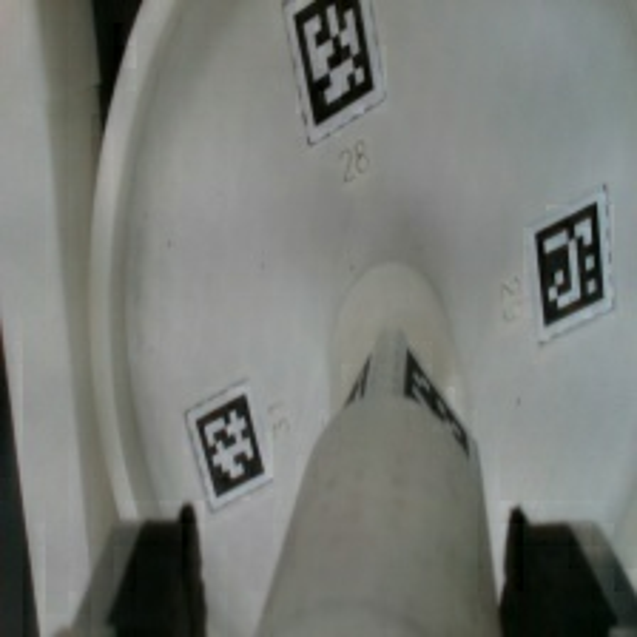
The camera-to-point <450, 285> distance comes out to 15.5 centimeters.
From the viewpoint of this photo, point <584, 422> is 16.3 centimeters away.
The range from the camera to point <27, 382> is 13.6 centimeters.
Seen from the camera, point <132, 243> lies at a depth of 15.2 centimeters.
